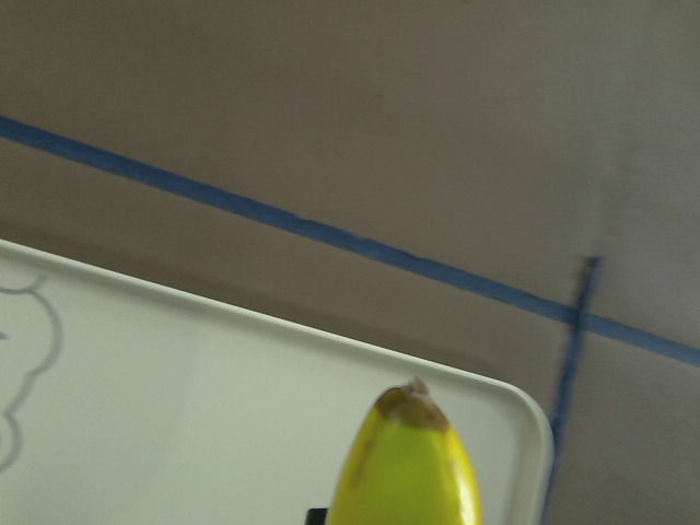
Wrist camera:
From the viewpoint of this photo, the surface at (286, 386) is 276 mm away.
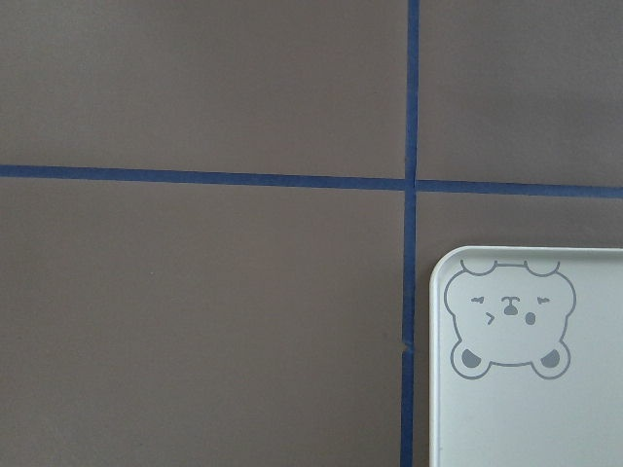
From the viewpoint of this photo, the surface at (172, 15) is 385 mm away.
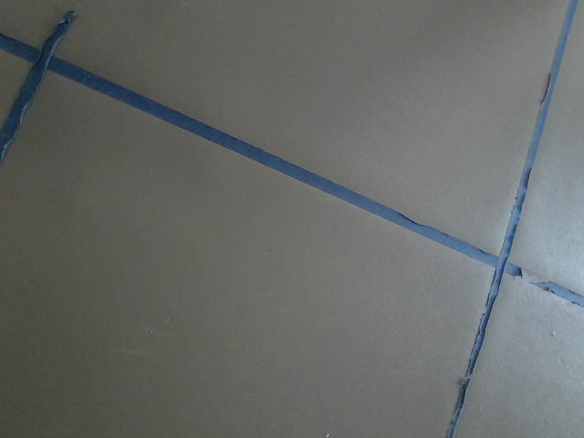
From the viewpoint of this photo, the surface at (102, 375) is 285 mm away.
